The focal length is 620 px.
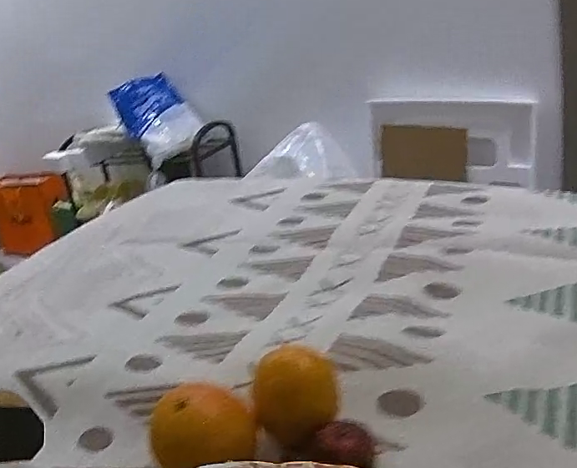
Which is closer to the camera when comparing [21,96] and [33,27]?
[33,27]

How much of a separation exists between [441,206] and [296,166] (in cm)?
126.9

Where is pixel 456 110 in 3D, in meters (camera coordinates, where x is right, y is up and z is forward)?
(0.444, 0.341, 1.615)

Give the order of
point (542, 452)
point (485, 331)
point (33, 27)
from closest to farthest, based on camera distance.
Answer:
point (542, 452) < point (485, 331) < point (33, 27)

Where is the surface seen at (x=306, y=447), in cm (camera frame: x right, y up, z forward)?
(0.7, -7.8, 21.9)

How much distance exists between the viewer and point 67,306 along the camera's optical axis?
385 mm

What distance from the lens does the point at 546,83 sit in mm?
1494

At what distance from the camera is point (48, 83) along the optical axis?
2.274 meters

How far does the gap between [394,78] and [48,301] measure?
1.453 metres

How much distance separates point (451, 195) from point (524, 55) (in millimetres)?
1230

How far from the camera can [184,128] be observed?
1.928 m

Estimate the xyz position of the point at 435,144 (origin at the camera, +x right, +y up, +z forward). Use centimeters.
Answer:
(39.4, 25.0, 165.6)

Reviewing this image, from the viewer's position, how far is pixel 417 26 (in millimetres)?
1602

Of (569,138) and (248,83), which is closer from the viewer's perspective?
(569,138)

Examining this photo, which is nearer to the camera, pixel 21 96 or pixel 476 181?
pixel 476 181

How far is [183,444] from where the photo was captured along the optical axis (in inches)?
8.30

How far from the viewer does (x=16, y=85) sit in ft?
7.745

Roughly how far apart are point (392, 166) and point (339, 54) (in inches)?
14.03

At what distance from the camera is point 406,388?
25.3 centimetres

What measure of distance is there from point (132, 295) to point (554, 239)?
10.42 inches

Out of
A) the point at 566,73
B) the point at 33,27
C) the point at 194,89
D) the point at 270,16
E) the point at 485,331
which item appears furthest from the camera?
the point at 33,27

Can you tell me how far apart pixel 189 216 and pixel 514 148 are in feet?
4.247

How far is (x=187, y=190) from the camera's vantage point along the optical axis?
1.878 feet
